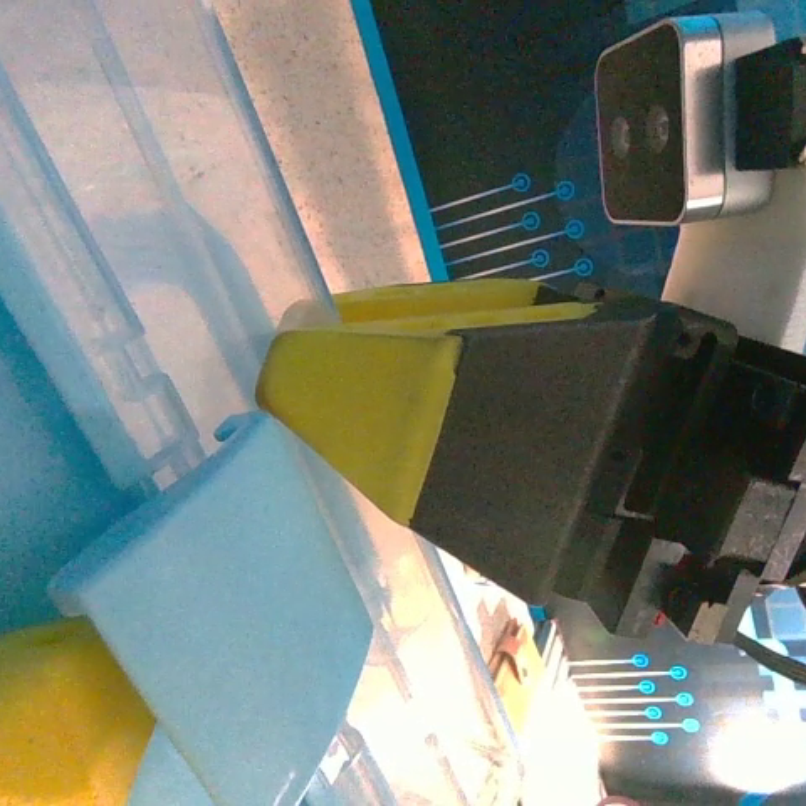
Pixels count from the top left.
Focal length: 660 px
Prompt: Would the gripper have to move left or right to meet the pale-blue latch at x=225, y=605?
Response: left

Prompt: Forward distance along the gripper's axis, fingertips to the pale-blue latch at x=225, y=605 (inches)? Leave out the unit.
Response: 0.4

